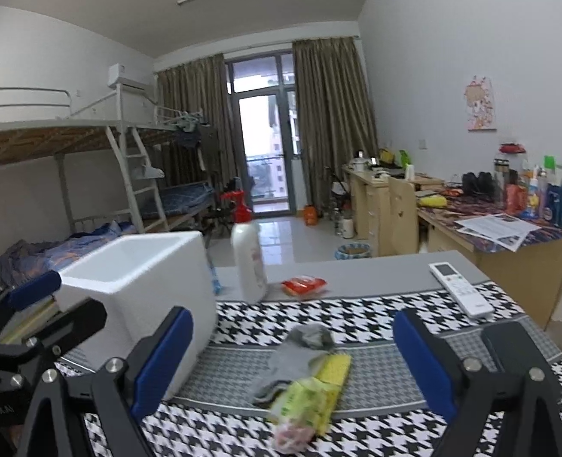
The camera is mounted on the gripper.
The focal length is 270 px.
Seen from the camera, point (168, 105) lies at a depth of 370 cm.
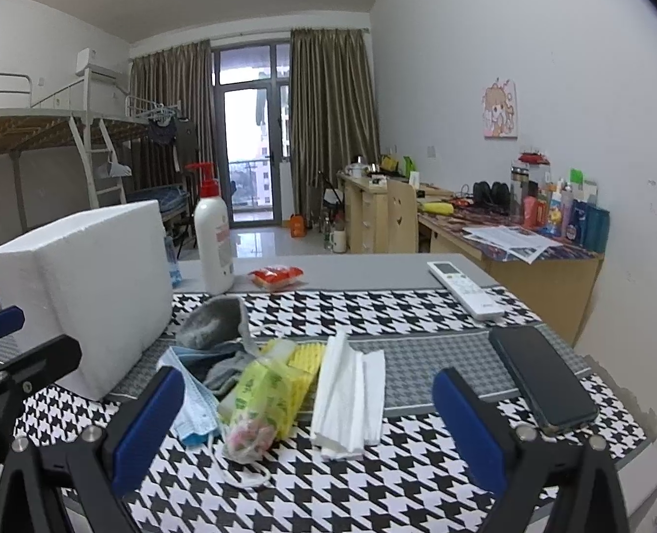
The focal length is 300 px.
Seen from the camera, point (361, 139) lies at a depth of 359 cm.
